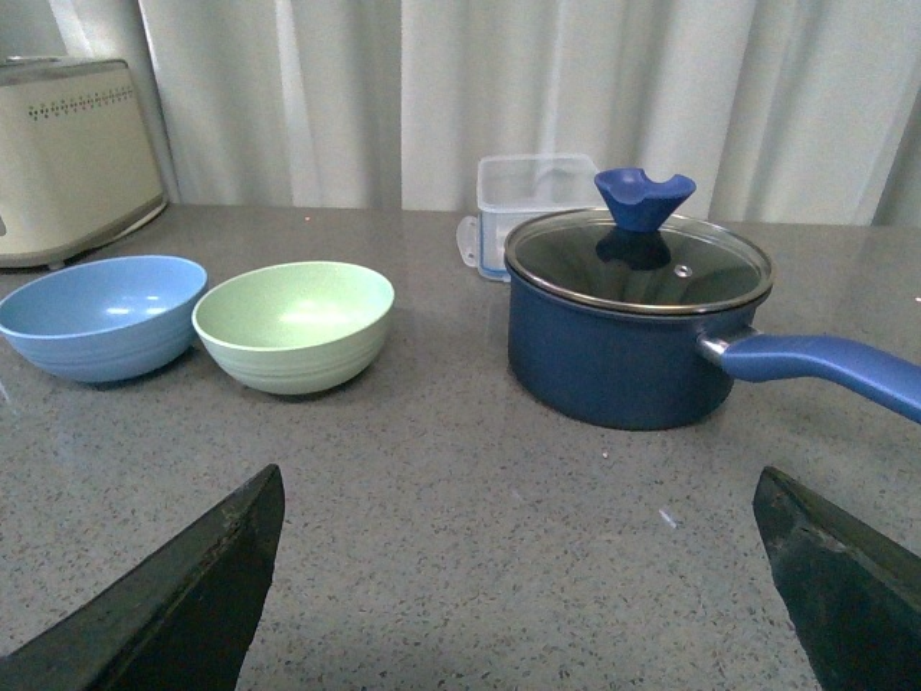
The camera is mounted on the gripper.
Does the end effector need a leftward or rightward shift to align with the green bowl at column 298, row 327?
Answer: left
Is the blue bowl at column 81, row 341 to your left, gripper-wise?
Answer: yes
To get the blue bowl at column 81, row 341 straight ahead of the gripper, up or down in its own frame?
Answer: down
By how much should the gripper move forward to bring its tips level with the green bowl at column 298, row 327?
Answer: 32.3 centimeters
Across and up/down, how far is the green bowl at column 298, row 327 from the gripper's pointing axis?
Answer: left by 13.7 centimeters, down by 13.9 centimeters
